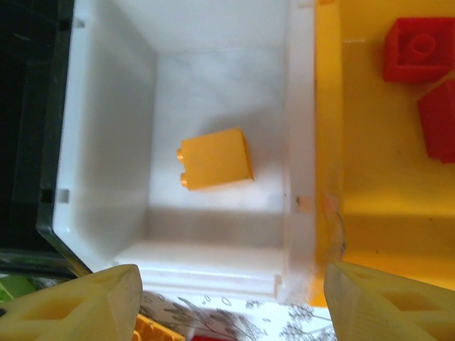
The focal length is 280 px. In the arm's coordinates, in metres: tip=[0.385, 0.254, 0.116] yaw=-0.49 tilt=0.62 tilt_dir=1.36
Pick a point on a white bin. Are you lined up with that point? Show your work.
White bin: pixel (298, 106)
Spot straight below the gripper: (257, 246)
Offset right in the image ~ 0.026 m
Offset up in the image ~ 0.065 m
Image right, in the arm's axes = (cos(yaw), sin(yaw)) = (cos(-0.49), sin(-0.49)) = (0.882, -0.471)
Image up, in the arm's axes = (-sin(yaw), cos(yaw)) = (0.471, 0.882)
Move = offset right * image right + offset up * image up = 0.026 * (0.882, -0.471) + 0.065 * (0.471, 0.882) = (0.054, 0.045) m
Target = tip + move = (0.385, 0.254) + (0.054, 0.045) = (0.439, 0.299) m
Length of the move = sqrt(0.054**2 + 0.045**2) = 0.070 m
Lined up (within 0.02 m)? 0.070 >= 0.02, so no
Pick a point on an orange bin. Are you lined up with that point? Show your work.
Orange bin: pixel (362, 177)
Spot straight below the gripper: (257, 246)
Offset right in the image ~ 0.068 m
Offset up in the image ~ 0.042 m
Image right, in the arm's axes = (cos(yaw), sin(yaw)) = (cos(-0.49), sin(-0.49)) = (0.882, -0.471)
Image up, in the arm's axes = (-sin(yaw), cos(yaw)) = (0.471, 0.882)
Move = offset right * image right + offset up * image up = 0.068 * (0.882, -0.471) + 0.042 * (0.471, 0.882) = (0.080, 0.005) m
Target = tip + move = (0.385, 0.254) + (0.080, 0.005) = (0.465, 0.259) m
Length of the move = sqrt(0.080**2 + 0.005**2) = 0.080 m
Lined up (within 0.02 m)? 0.080 >= 0.02, so no
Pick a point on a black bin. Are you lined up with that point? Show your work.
Black bin: pixel (28, 106)
Spot straight below the gripper: (257, 246)
Offset right in the image ~ -0.190 m
Offset up in the image ~ 0.113 m
Image right, in the arm's axes = (cos(yaw), sin(yaw)) = (cos(-0.49), sin(-0.49)) = (0.882, -0.471)
Image up, in the arm's axes = (-sin(yaw), cos(yaw)) = (0.471, 0.882)
Move = offset right * image right + offset up * image up = -0.190 * (0.882, -0.471) + 0.113 * (0.471, 0.882) = (-0.114, 0.189) m
Target = tip + move = (0.385, 0.254) + (-0.114, 0.189) = (0.271, 0.443) m
Length of the move = sqrt((-0.114)**2 + 0.189**2) = 0.221 m
Lined up (within 0.02 m)? 0.221 >= 0.02, so no
